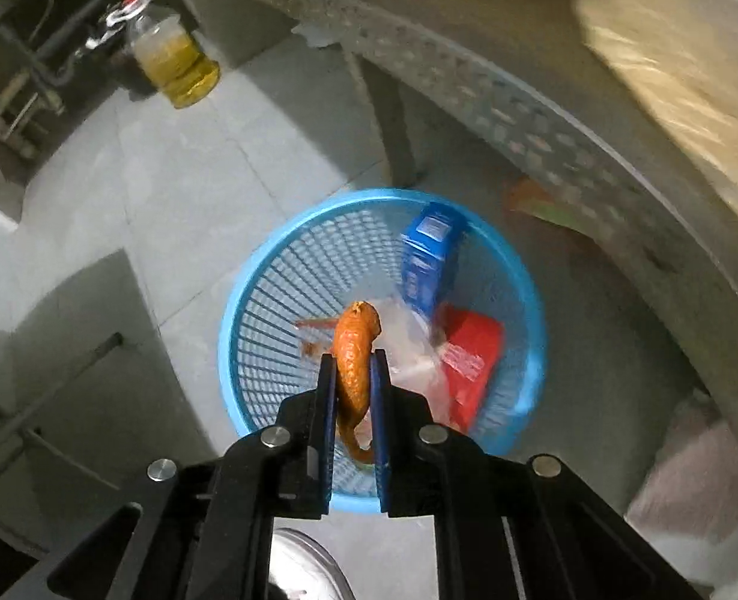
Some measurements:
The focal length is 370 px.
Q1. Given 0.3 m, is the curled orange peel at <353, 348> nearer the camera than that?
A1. yes

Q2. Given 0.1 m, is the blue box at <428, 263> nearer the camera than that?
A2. no

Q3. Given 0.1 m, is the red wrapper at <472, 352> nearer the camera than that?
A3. no

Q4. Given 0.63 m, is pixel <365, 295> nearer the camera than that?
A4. yes

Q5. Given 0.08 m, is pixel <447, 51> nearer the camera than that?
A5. no

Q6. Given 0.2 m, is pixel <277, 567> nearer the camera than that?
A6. no

